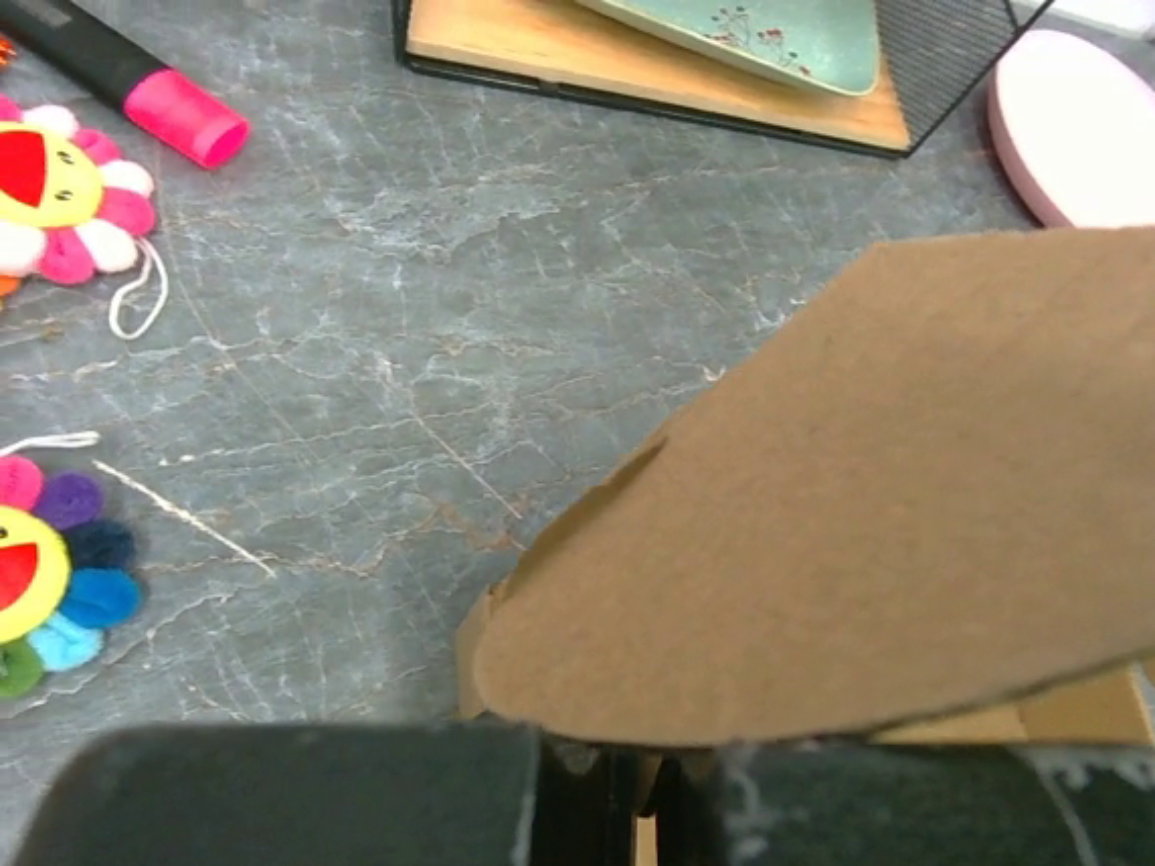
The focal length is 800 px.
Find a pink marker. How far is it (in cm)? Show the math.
Pixel: (114, 69)
Endpoints: (103, 100), (138, 47)
Size in the image = √((138 − 103)² + (100 − 47)²) = 64 px
True size ≈ 2.4 cm
Depth = focal length × true size ÷ size in the image = 800 × 2.4 ÷ 64 = 30.0 cm
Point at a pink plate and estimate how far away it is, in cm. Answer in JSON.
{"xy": [1095, 152], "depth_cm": 56.0}
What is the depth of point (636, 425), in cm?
34.3
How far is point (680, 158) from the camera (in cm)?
40.8
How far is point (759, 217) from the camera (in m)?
0.416
